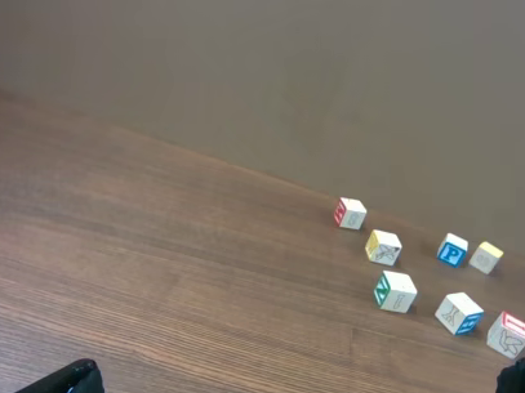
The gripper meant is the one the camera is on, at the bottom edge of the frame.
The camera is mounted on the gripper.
Q1. My fingers vs the wooden cube @ column 395, row 291: how far apart, left to right? Use inches. Roughly is fine.
A1. 3 inches right

Q2. Tell me if the blue-marked cube @ column 458, row 315 is further right than the fingers. Answer yes or no.
A2. yes

Q3. Estimate the camera's range to the wooden cube @ column 395, row 291. Use inches. Roughly is fine.
A3. ~16 inches

